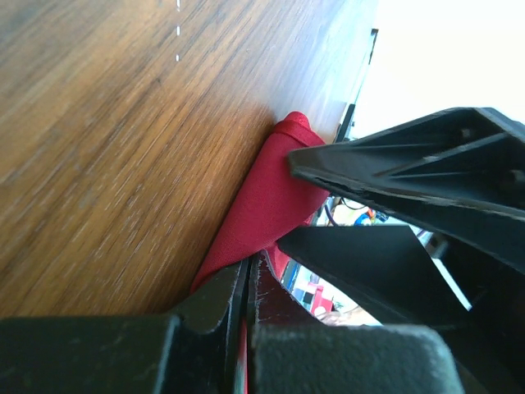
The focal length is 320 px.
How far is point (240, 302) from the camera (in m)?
0.086
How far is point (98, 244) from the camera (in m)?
0.064
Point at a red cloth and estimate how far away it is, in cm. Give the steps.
Pixel: (274, 201)
Edges: (236, 196), (294, 227)
Apparent span = sqrt((294 - 236)^2 + (227 - 196)^2) = 66 px
Real span: about 2.8 cm
Distance = focal length * real span / apparent span = 320 * 2.8 / 66 = 13.6 cm
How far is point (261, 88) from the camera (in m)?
0.125
